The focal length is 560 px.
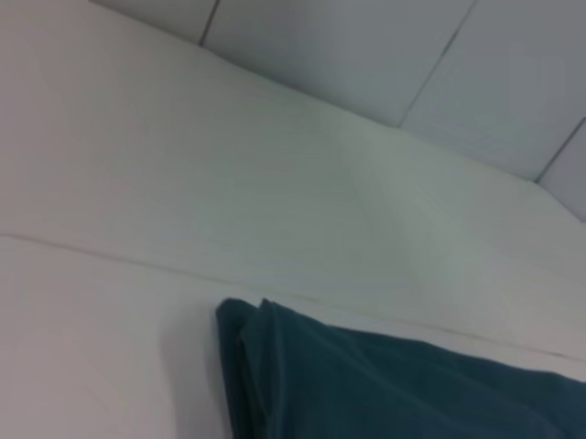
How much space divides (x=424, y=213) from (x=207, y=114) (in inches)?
11.73

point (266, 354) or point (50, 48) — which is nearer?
point (266, 354)

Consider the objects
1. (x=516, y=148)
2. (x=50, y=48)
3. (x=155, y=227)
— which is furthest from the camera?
(x=516, y=148)

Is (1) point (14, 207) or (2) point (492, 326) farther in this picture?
(2) point (492, 326)

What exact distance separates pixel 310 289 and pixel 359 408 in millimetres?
129

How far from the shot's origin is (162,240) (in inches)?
15.98

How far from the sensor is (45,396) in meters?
0.260

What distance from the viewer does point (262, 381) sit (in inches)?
11.94

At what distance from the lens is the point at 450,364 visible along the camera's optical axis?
43.9 cm

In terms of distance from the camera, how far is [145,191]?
1.480 feet

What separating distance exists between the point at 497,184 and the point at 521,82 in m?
0.198

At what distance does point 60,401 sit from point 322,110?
71.2 centimetres

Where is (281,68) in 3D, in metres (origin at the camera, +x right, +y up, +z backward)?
(-0.009, 0.258, -0.928)

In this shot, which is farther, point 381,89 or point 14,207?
point 381,89

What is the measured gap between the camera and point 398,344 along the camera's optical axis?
1.410ft

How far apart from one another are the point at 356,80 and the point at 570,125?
479mm

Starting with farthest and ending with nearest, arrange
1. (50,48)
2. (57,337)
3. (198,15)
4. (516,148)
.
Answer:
(516,148), (198,15), (50,48), (57,337)

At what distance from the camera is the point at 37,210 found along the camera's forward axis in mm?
369

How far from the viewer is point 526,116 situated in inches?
42.92

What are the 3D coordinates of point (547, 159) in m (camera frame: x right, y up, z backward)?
(0.537, 0.132, -1.164)

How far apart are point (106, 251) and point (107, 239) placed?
0.014 metres

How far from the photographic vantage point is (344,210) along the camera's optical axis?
0.606m

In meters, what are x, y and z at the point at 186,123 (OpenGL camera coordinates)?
(-0.109, 0.108, -0.605)
